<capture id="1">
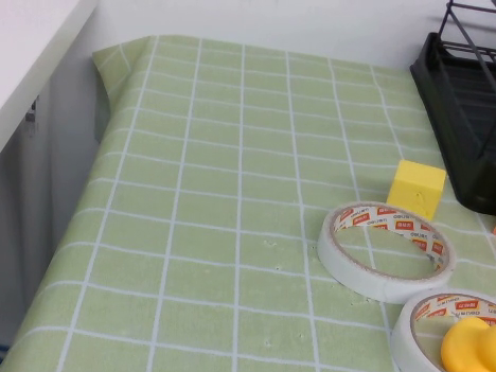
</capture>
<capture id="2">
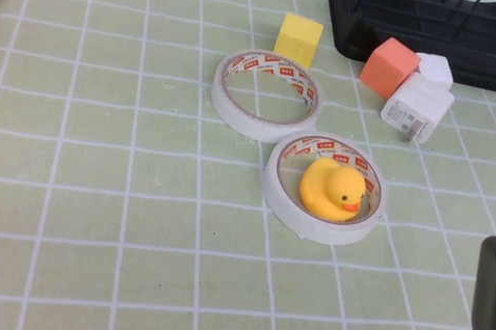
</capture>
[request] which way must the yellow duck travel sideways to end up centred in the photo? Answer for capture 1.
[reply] left
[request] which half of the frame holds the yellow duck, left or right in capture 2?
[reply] right
